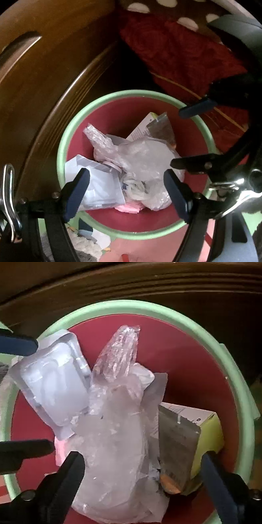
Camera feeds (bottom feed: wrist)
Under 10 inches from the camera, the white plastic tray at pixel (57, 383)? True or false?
True.
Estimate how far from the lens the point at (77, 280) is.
6.5 inches.
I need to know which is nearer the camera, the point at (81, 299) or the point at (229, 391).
The point at (229, 391).
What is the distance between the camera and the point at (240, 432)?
4.9 inches.
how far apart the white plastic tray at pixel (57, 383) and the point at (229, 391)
6.1 inches.
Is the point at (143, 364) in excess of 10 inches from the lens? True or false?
False.
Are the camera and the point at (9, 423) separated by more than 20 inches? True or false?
False.
